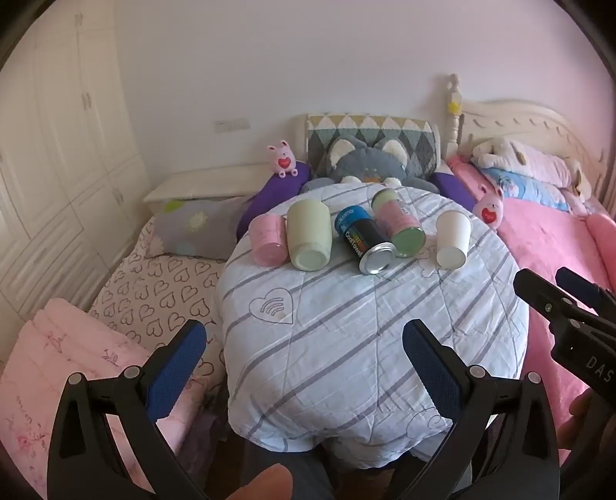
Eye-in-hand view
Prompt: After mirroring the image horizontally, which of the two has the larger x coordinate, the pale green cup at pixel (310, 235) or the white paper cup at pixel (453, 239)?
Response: the pale green cup

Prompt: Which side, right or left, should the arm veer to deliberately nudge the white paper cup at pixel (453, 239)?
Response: right

